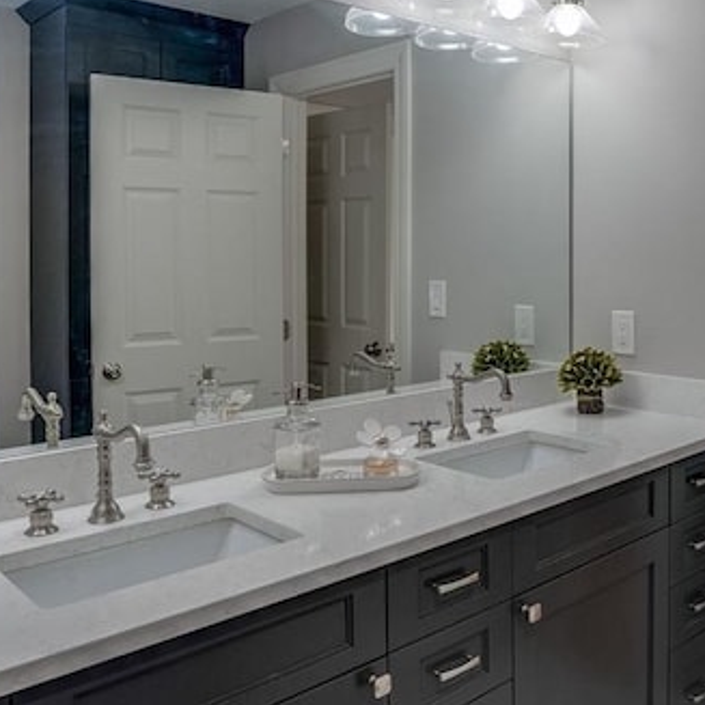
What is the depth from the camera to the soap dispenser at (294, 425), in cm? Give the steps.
Edge pixels: (297, 383), (296, 479)
Real span across the view ≈ 19.4 cm
Span in pixels = √((297 − 296)² + (479 − 383)²) = 96 px
Focal length ≈ 850 px
Distance from the camera = focal length × real span / span in pixels = 850 × 19.4 / 96 = 171.8 cm
